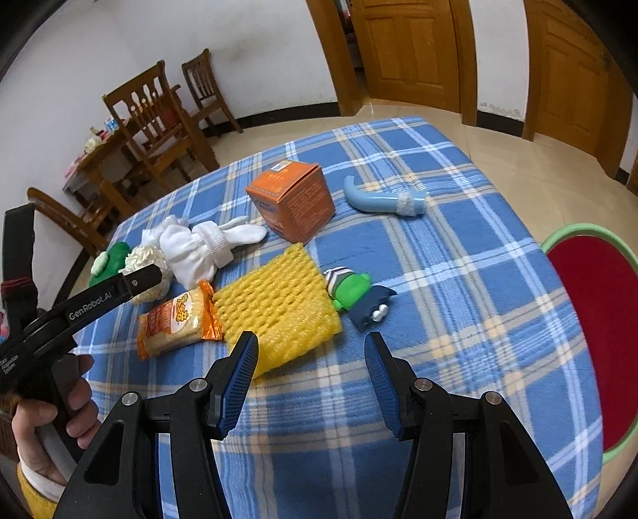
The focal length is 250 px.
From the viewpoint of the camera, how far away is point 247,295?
15.6 cm

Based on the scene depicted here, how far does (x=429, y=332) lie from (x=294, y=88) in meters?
1.999

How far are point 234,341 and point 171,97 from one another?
1.500 m

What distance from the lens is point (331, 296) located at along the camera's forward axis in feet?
0.484

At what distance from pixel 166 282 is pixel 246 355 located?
0.152 m

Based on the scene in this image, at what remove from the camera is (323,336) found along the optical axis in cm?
12.5

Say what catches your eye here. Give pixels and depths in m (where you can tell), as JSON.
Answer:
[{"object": "red basin", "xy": [589, 339]}, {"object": "yellow foam net", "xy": [278, 303]}, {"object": "orange box", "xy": [290, 203], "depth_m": 0.163}]

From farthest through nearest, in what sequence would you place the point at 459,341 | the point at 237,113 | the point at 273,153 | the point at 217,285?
the point at 237,113 → the point at 273,153 → the point at 217,285 → the point at 459,341

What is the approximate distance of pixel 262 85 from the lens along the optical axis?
1528 millimetres

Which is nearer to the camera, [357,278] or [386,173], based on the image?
[357,278]

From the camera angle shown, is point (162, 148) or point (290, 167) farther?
point (162, 148)

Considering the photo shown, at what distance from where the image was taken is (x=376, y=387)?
0.093 meters

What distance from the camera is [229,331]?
0.477 feet

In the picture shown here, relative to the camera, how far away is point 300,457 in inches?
4.33

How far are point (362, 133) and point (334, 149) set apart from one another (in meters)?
0.048

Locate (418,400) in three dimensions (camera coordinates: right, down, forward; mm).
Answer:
(35, 43, 69)

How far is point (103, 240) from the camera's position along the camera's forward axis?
44.20 inches

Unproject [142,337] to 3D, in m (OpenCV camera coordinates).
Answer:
(-0.147, 0.056, 0.170)
